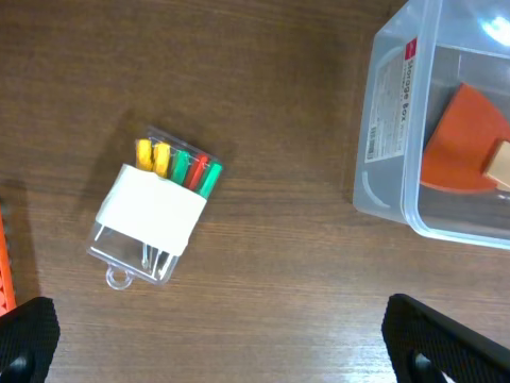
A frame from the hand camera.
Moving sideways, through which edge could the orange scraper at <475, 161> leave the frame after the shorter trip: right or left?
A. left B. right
B
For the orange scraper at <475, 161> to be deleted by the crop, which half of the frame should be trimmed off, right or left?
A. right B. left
A
